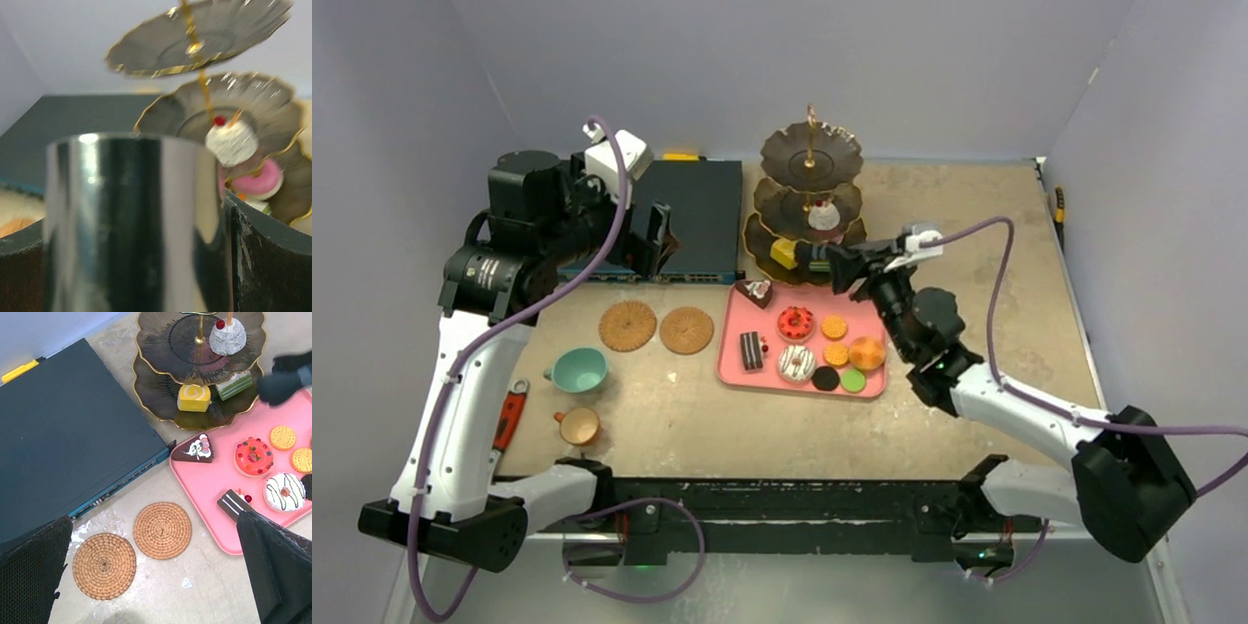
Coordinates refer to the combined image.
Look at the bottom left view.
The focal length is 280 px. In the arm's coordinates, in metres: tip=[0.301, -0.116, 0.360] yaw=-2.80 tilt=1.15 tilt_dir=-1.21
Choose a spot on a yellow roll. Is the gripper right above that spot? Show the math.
Yellow roll: pixel (194, 396)
Going straight down, the gripper lands at: (176, 548)
Error right in the picture ≈ 0.034 m
Error up in the picture ≈ 0.260 m
Picture right, in the arm's axes = (cos(yaw), sin(yaw)) = (cos(-2.80), sin(-2.80)) = (-0.942, -0.335)
Picture up, in the arm's axes = (-sin(yaw), cos(yaw)) = (0.335, -0.942)
Move = error right × picture right + error up × picture up = 0.034 × (-0.942, -0.335) + 0.260 × (0.335, -0.942) = (0.055, -0.256) m
New position = tip + move = (0.301, -0.116) + (0.055, -0.256) = (0.356, -0.372) m
Distance to move = √(0.055² + (-0.256)²) = 0.262 m
Lined up (within 0.02 m)? 0.262 ≥ 0.02, so no
